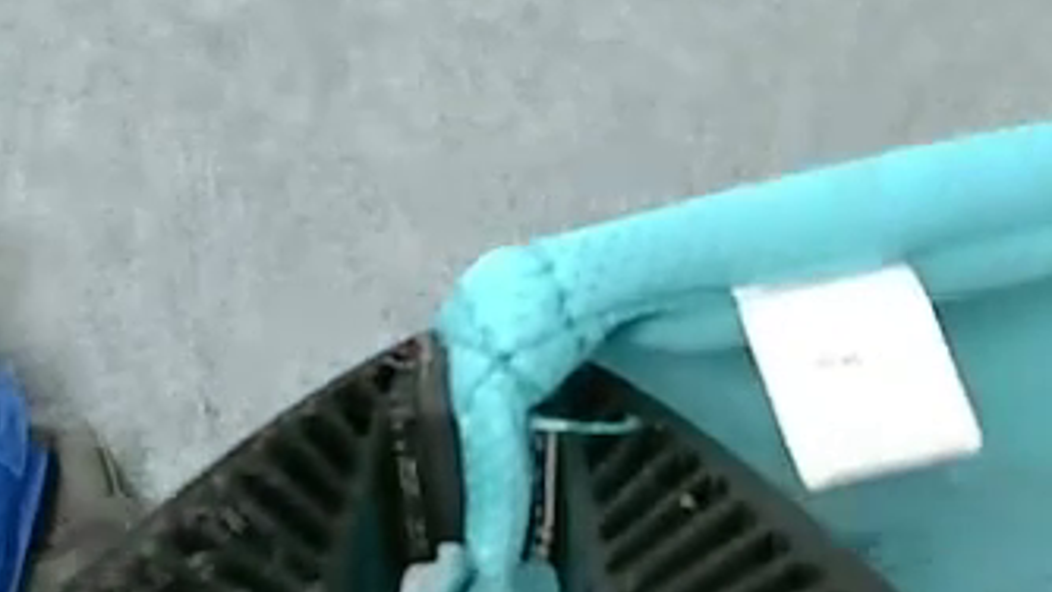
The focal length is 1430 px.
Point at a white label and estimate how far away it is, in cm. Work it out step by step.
Pixel: (855, 376)
Edges: (833, 282), (889, 469)
Span in pixels = √((889 − 833)² + (469 − 282)²) = 195 px
True span ≈ 1.7 cm
Distance = focal length × true span ÷ span in pixels = 1430 × 1.7 ÷ 195 = 12.5 cm
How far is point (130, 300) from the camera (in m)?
0.50
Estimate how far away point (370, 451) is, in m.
0.11
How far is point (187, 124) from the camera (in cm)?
55.6
